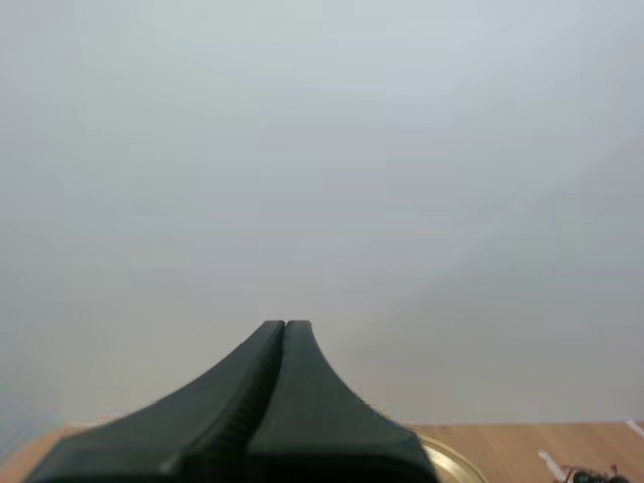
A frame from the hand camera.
[INFO] estimated depth of pixel (363, 358) (millimeters): 528
[INFO] depth to pixel (95, 352) (millimeters): 511
[INFO] 3D distance between pixel (279, 220) and pixel (363, 358) (millimeters): 218
[INFO] estimated depth of pixel (279, 120) (millimeters): 450
[INFO] pixel (590, 206) camera depth (millimeters): 493
